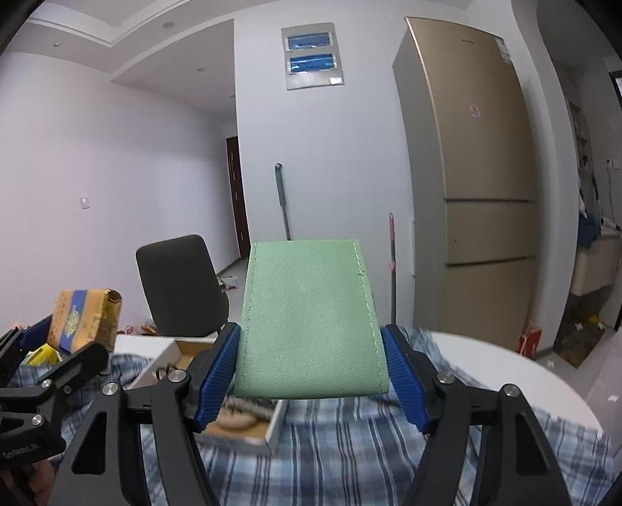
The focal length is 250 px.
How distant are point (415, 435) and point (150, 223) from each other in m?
2.650

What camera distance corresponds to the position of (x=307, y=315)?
12.2 cm

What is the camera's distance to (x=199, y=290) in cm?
111.6

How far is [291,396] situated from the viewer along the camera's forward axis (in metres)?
0.094

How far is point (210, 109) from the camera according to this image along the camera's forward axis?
3.058 meters

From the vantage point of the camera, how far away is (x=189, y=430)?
5.2cm

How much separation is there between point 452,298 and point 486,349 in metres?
0.615

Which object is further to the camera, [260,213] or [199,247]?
[260,213]

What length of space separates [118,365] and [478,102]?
1343 mm

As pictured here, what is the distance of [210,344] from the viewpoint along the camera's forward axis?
1.316 ft

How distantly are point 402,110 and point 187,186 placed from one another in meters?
2.672

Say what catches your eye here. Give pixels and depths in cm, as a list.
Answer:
- green leather pouch (309, 320): 12.0 cm
- plaid cloth (349, 444): 23.0 cm
- open cardboard box (163, 362): 36.1 cm

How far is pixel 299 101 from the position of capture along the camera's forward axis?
4.075 ft

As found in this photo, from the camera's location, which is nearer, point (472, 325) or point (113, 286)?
point (472, 325)

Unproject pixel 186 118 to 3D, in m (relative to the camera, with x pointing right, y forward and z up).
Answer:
(-1.668, 2.689, 1.828)

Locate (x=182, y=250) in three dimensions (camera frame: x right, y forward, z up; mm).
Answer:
(-579, 1010, 17)

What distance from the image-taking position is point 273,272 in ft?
0.458

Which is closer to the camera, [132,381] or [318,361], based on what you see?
[318,361]
